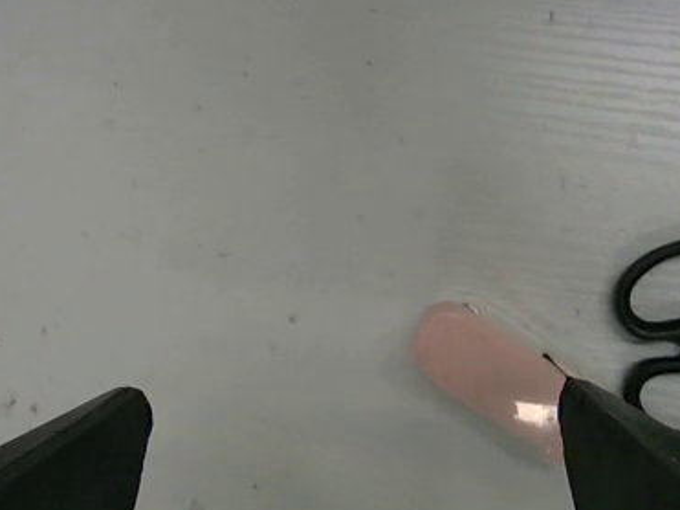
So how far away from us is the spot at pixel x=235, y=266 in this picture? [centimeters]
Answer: 26.2 cm.
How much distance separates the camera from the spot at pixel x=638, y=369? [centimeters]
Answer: 21.9 cm.
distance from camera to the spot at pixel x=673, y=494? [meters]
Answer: 0.088 m.
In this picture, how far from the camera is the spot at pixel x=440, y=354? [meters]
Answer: 0.203 m.
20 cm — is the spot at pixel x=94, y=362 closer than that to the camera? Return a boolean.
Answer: False
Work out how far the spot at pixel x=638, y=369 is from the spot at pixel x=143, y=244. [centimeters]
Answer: 17.8 cm.
